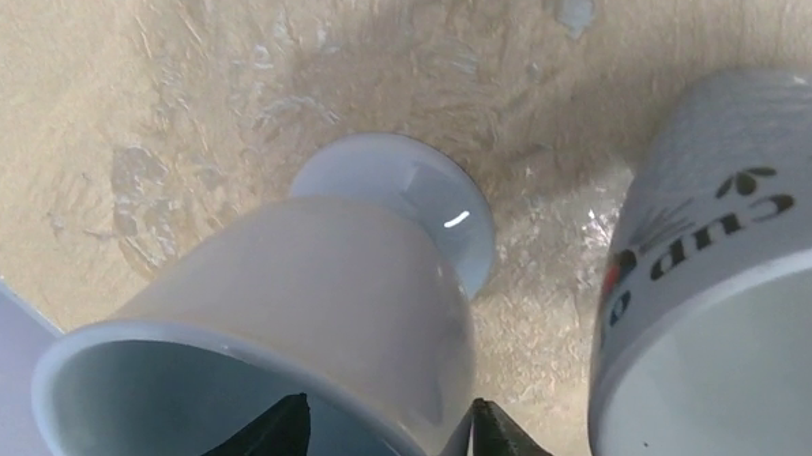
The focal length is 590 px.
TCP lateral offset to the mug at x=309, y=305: left 1.0 centimetres
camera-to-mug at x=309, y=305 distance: 9.6 centimetres
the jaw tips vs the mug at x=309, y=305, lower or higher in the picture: lower
